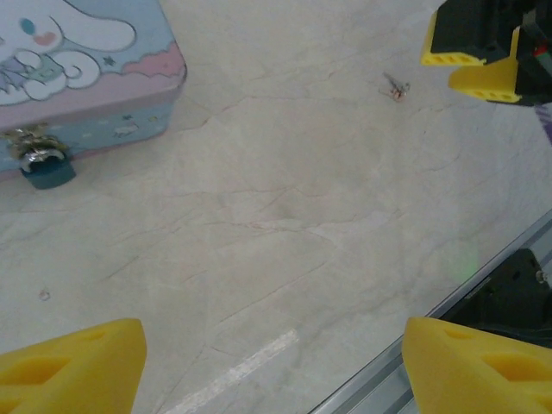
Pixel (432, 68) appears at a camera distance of 38.9cm.
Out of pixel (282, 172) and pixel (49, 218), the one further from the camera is pixel (282, 172).
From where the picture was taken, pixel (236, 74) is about 28.6cm away.
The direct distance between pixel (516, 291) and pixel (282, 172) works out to 24.9cm.
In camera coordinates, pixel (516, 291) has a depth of 31.7cm.
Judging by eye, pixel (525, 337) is 27.7cm from the camera.
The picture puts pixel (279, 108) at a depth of 29.6cm.
